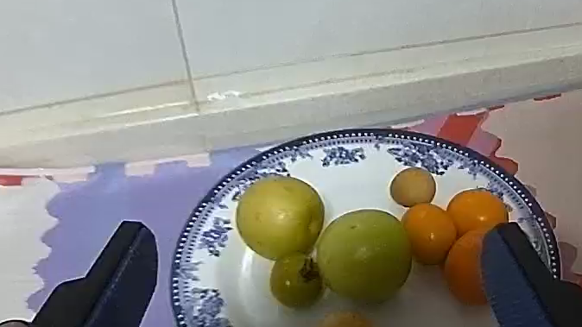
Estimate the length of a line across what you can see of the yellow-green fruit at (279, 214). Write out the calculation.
Real span ≈ 4.6 cm
Endpoints: (266, 257), (292, 177)
Apparent span = sqrt((292 - 266)^2 + (257 - 177)^2) = 84 px
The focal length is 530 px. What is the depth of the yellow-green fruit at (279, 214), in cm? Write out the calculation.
Distance = focal length * real span / apparent span = 530 * 4.6 / 84 = 29.0 cm
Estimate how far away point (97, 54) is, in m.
0.337
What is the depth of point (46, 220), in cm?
33.2
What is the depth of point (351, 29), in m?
0.363
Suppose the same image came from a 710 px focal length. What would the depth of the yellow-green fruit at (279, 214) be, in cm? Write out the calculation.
Distance = focal length * real span / apparent span = 710 * 4.6 / 84 = 38.9 cm
